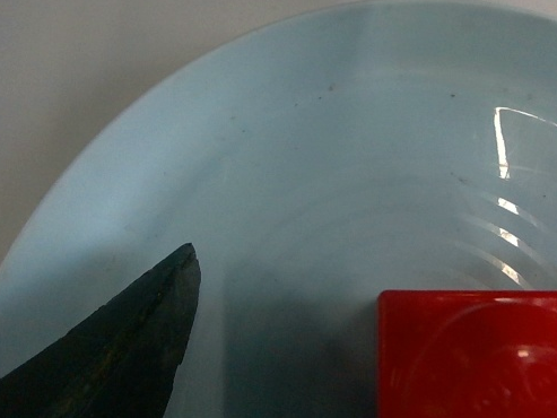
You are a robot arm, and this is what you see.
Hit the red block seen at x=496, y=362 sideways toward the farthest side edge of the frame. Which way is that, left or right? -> Left
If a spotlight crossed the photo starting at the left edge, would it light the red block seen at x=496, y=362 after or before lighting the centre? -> After
